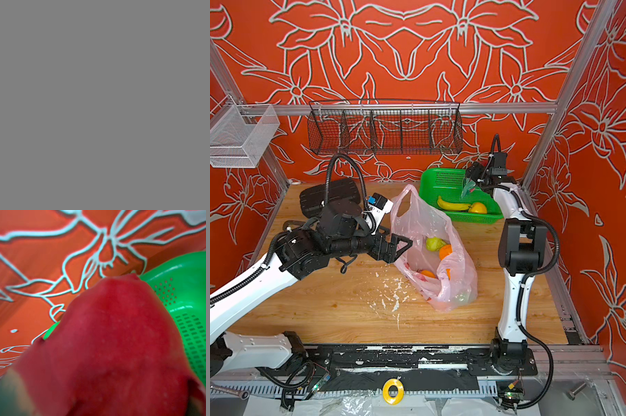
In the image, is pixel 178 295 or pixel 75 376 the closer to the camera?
pixel 75 376

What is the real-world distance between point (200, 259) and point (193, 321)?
0.103 m

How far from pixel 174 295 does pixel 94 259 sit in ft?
0.480

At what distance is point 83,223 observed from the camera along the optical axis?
147 millimetres

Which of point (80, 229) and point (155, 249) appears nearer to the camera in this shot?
point (80, 229)

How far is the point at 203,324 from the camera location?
19.1 centimetres

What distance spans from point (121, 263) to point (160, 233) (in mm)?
74

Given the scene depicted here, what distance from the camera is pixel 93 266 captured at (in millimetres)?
207

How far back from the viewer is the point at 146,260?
224mm

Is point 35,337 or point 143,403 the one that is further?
point 35,337

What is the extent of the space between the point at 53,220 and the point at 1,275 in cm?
11.6

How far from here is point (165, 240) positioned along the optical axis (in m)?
0.199

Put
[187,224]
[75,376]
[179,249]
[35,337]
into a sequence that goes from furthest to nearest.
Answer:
[35,337]
[179,249]
[187,224]
[75,376]

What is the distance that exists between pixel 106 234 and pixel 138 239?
5.6 centimetres

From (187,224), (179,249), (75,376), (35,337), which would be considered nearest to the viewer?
(75,376)

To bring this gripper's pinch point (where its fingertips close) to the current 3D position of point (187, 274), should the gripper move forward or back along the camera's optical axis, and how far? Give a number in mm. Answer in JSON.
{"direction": "forward", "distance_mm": 60}

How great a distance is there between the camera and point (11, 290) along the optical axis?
204mm

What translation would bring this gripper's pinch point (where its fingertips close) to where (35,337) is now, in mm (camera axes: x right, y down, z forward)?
(-221, 25, 279)

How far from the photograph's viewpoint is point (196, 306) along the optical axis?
19.7 centimetres

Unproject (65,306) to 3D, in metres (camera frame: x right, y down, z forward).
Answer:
(-0.092, -0.014, 0.285)

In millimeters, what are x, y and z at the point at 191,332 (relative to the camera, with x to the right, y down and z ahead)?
(152, 32, 197)

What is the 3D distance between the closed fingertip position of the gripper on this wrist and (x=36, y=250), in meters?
0.173

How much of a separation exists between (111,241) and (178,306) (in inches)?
6.21

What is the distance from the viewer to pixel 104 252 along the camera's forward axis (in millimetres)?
188

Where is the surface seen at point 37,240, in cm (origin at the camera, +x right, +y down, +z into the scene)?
(-8.6, -8.9, 15.0)

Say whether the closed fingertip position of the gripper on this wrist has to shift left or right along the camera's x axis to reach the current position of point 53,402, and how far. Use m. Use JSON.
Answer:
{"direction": "left", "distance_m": 0.024}

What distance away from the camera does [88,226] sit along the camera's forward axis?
151 millimetres
